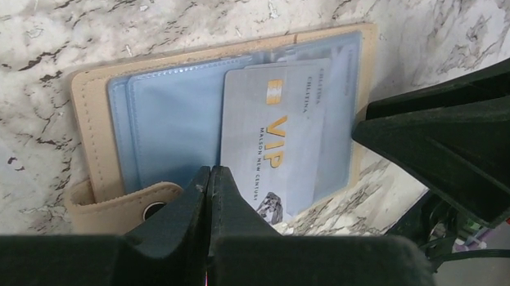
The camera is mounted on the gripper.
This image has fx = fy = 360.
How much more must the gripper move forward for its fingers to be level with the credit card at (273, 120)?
3.0 cm

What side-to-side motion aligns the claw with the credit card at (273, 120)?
right by 2.8 cm

